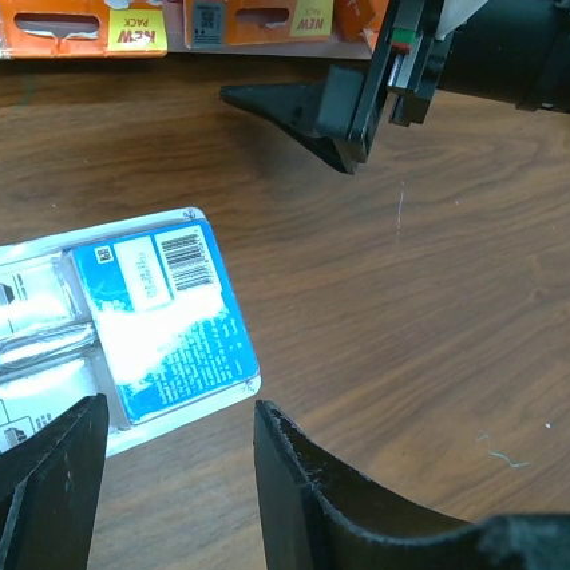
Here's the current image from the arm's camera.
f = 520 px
**Question:** If this image were displayed mirrored, would the orange pack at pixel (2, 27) show up on the left or right half?
**Answer:** Right

**Question:** If the gripper moves right in the camera's view, relative to the orange pack is it heading away from it or toward it?
**Answer:** Away from it

